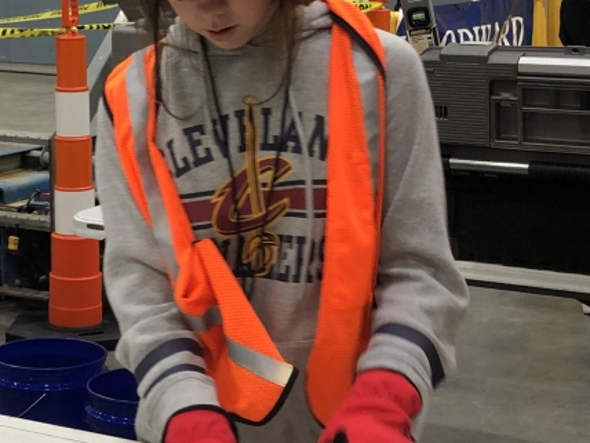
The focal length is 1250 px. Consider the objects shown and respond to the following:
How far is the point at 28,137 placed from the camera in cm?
512

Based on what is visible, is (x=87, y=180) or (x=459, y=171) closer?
(x=459, y=171)

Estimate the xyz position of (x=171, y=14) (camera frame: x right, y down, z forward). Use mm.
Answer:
(-174, -292, 1760)

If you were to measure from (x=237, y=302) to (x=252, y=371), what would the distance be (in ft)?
0.31

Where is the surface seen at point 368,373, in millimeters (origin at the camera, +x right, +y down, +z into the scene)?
(91, 190, 1577)

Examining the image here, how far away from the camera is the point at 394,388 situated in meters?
1.56

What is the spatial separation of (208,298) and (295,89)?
1.00ft

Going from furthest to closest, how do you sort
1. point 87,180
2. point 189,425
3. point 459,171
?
point 87,180, point 459,171, point 189,425

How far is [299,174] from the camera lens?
1.69 meters

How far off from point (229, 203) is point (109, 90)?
244mm

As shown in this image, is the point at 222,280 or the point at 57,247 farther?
the point at 57,247

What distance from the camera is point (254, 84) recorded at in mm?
1700

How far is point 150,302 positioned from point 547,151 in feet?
4.83

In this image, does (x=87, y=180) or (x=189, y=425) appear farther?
(x=87, y=180)

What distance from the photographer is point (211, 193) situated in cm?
170

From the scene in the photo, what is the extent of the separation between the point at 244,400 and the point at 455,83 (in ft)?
4.91

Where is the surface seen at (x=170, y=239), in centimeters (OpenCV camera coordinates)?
(-17, 2, 167)

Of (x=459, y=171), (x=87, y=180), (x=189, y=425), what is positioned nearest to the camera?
(x=189, y=425)

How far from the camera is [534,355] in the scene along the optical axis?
4807 mm

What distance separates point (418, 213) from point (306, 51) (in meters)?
0.26

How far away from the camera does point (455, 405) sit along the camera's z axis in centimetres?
428

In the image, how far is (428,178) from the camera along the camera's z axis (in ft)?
5.54

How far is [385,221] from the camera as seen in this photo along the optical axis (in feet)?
5.59
